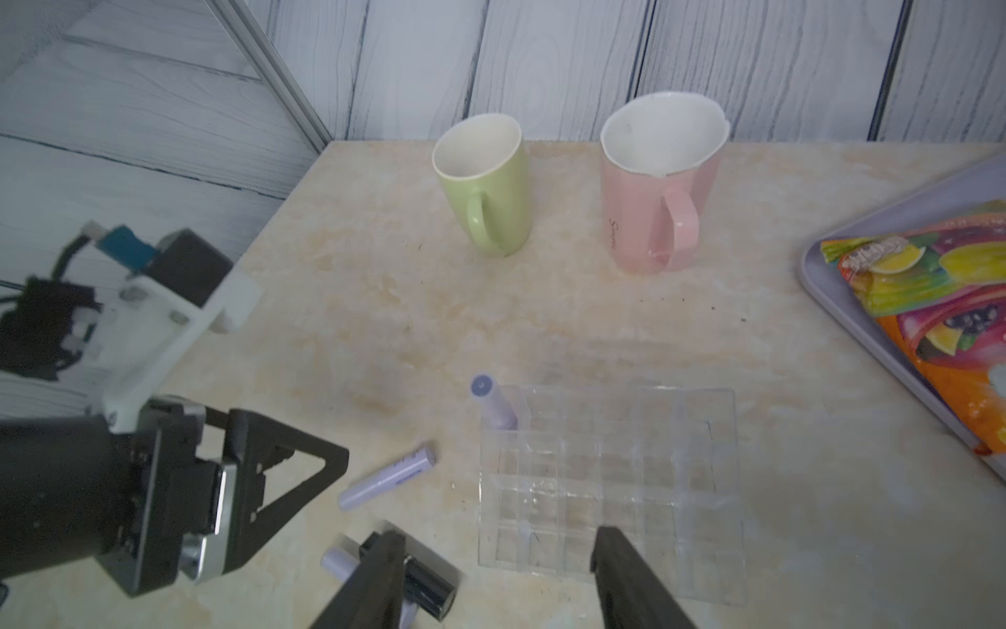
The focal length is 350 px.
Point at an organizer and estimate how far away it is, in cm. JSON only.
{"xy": [609, 473], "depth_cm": 25.1}
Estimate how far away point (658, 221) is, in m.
0.255
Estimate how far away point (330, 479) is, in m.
0.201
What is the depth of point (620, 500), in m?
0.242
